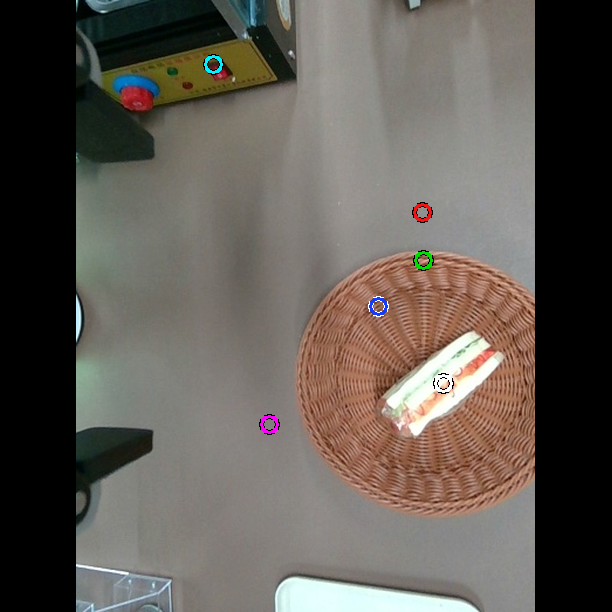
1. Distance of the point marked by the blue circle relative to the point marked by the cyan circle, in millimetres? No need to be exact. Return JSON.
{"answer_mm": 358}
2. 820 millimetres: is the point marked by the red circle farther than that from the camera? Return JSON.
{"answer": false}
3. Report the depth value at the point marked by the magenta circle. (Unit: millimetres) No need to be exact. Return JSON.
{"answer_mm": 609}
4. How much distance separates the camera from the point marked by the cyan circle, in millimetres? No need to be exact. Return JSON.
{"answer_mm": 567}
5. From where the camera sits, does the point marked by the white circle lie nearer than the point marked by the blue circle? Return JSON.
{"answer": true}
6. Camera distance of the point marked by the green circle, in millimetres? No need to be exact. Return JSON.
{"answer_mm": 510}
